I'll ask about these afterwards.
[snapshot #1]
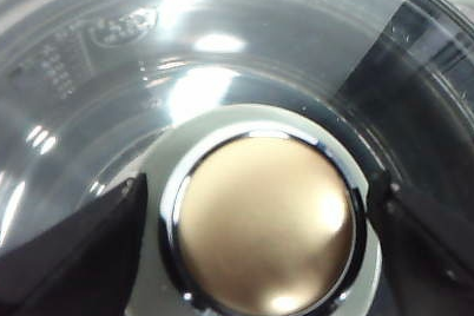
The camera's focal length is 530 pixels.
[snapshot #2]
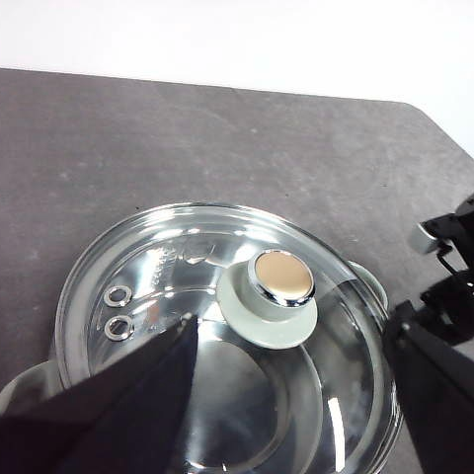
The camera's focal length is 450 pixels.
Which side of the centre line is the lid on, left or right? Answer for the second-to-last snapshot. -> Left
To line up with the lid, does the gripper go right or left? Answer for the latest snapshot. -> Right
